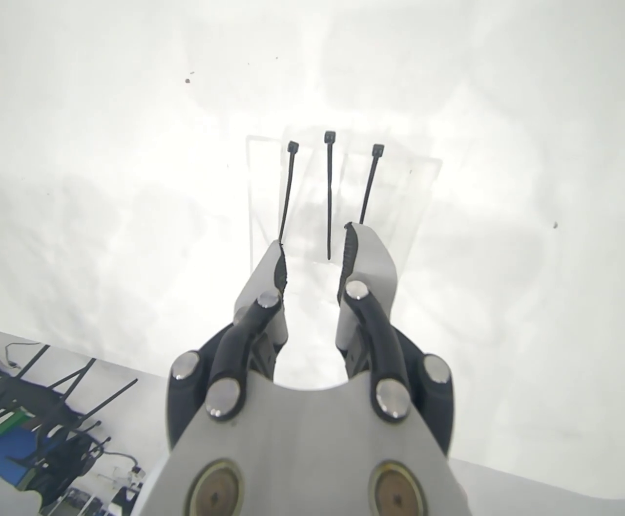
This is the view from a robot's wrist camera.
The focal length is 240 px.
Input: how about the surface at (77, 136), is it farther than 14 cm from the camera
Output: yes
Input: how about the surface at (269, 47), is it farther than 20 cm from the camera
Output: no
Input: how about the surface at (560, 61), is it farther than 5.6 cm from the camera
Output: yes
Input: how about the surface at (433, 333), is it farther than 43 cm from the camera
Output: no
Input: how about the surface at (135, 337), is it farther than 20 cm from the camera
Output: yes
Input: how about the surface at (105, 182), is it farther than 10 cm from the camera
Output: yes
